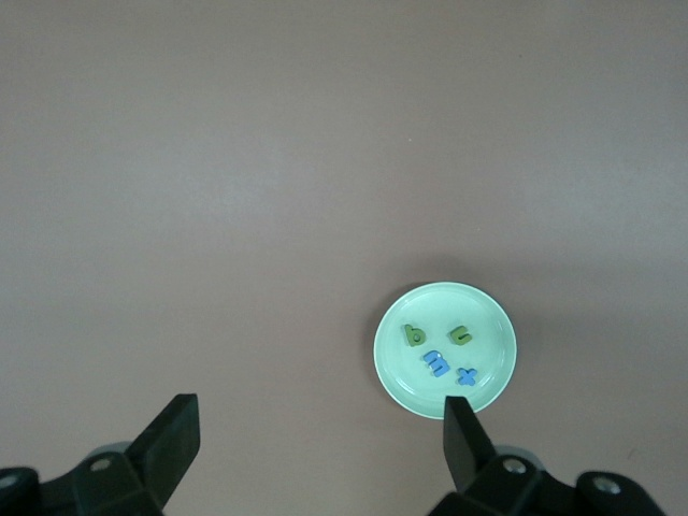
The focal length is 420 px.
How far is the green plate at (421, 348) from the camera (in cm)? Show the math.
Actual span ≈ 19.8 cm
Edges: (376, 363), (513, 334)
Span in pixels = √((513 − 376)² + (363 − 334)²) = 140 px
Distance from the camera = focal length × actual span ÷ span in pixels = 420 × 19.8 ÷ 140 = 59.4 cm
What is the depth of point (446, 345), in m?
0.609
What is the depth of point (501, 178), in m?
0.589
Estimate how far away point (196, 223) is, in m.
0.611
